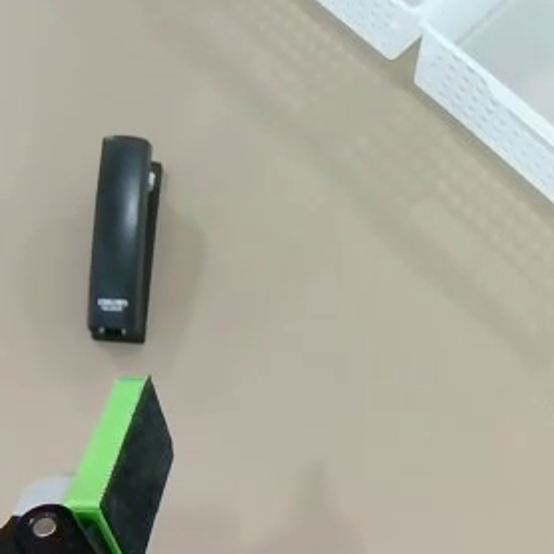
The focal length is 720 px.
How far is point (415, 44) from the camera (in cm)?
53.7
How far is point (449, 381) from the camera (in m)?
0.43
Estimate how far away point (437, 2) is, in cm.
46.4
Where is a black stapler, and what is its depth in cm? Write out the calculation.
Pixel: (128, 200)
Edges: (113, 339), (134, 139)
Size in the image = √((134 - 113)² + (339 - 139)²) = 201 px
Physical size ≈ 11.6 cm
Distance from the camera = focal length · physical size / size in the image = 720 · 11.6 / 201 = 41.6 cm
